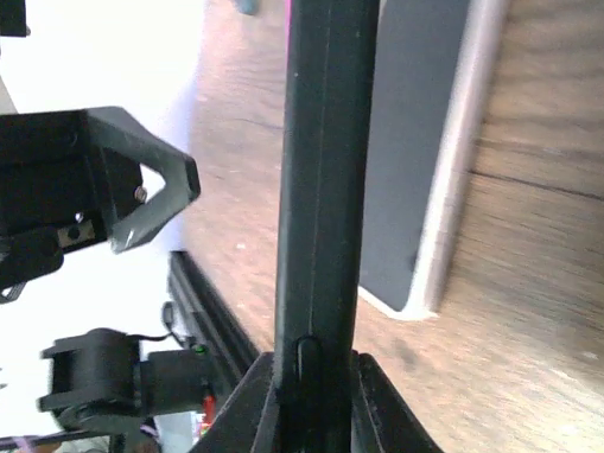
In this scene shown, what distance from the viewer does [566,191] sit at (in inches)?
5.81

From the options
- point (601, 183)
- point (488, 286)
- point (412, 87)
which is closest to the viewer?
point (601, 183)

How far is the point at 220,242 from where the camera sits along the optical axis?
0.504 meters

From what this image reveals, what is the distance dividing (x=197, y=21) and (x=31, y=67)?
23.3 cm

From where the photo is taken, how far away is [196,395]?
1.539ft

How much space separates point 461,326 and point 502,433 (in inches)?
1.59

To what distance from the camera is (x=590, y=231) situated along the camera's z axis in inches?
5.52

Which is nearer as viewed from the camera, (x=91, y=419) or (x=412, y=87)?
(x=412, y=87)

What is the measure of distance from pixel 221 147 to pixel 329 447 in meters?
0.479

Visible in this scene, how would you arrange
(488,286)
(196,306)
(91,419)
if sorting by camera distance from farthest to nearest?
(196,306) > (91,419) > (488,286)

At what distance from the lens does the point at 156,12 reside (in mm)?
668

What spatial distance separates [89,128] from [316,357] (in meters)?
0.173

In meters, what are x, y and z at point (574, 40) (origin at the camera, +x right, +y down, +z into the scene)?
(0.089, -0.060, 0.146)

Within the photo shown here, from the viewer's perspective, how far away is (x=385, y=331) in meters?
0.233

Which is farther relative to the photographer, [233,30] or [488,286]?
[233,30]

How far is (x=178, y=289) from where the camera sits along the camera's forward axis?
0.672 meters

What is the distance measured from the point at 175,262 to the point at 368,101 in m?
0.678

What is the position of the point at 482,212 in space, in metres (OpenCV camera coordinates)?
(0.070, -0.005, 0.179)

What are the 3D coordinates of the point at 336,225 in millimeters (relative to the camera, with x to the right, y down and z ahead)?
(5, 0, 65)

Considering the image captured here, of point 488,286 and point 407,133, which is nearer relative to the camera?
point 488,286

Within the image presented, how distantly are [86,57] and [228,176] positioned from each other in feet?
1.098

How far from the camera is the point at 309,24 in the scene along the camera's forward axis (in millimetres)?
60

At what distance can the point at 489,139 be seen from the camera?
0.580 ft
